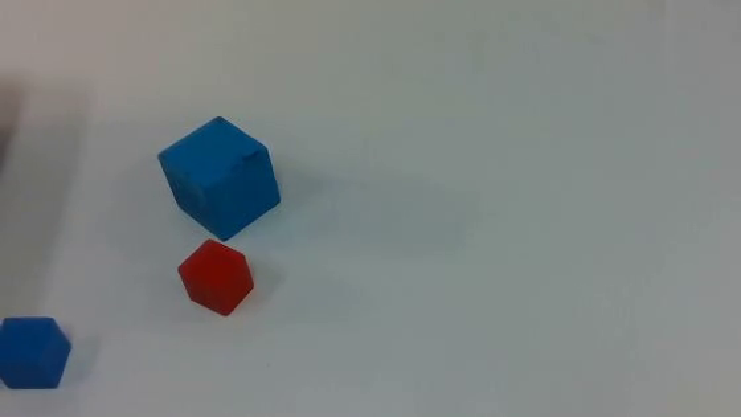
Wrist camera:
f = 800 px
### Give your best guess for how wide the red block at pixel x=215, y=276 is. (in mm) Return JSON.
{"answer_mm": 41}

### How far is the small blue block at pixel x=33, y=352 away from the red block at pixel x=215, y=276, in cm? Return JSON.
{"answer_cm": 10.2}

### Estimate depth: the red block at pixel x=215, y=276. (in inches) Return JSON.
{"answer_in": 18.4}

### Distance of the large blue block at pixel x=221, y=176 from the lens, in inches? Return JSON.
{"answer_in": 19.3}

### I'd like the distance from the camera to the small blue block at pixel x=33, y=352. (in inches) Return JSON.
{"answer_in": 17.3}

